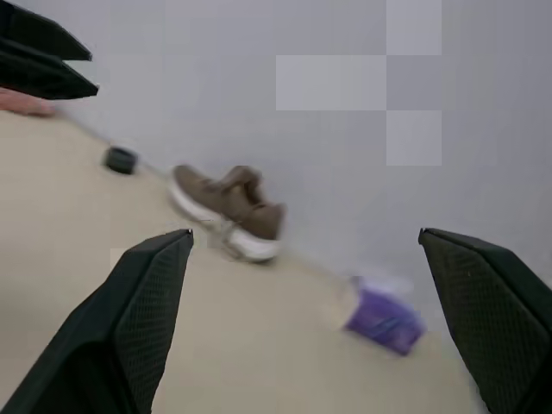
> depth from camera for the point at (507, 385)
Approx. 2.6 in.
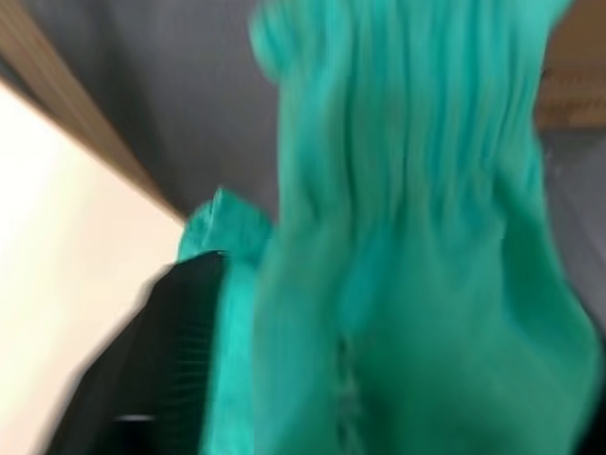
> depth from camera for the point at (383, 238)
Approx. 3.2 in.
